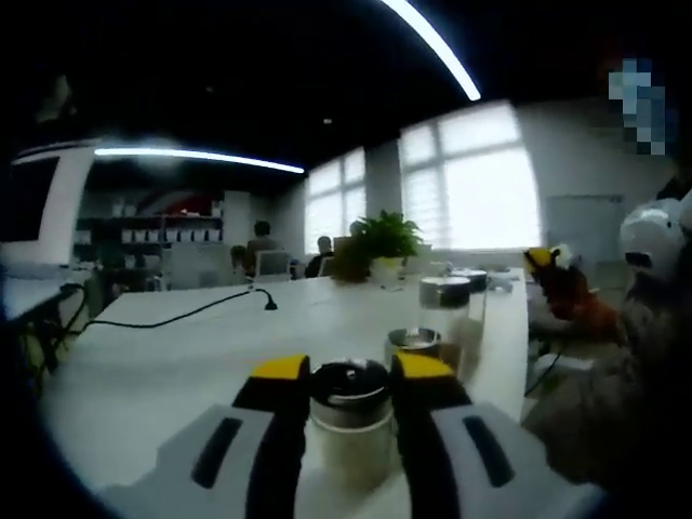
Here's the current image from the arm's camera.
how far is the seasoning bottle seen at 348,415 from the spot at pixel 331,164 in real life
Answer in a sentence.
The straight-line distance between the spot at pixel 331,164 and the seasoning bottle seen at 348,415 is 436.6 centimeters.

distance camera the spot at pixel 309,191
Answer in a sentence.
The camera is separated from the spot at pixel 309,191 by 451.3 centimeters.

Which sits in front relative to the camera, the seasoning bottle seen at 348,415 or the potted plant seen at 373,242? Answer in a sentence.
Of the seasoning bottle seen at 348,415 and the potted plant seen at 373,242, nearest the camera position is the seasoning bottle.

